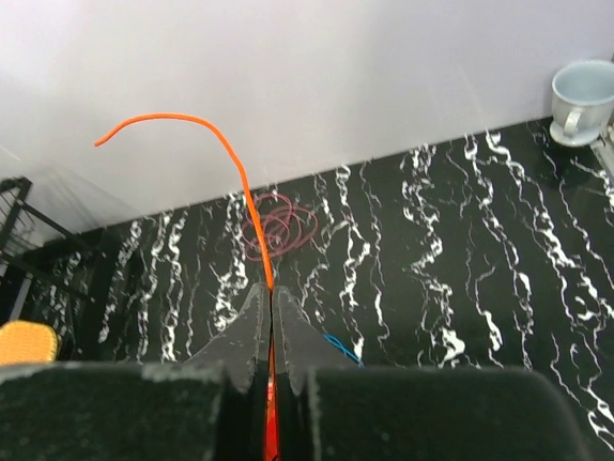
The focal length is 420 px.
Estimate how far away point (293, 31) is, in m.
0.556
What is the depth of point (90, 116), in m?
0.669
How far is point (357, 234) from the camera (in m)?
0.693
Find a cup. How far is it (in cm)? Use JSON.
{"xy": [584, 86], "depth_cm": 58.8}
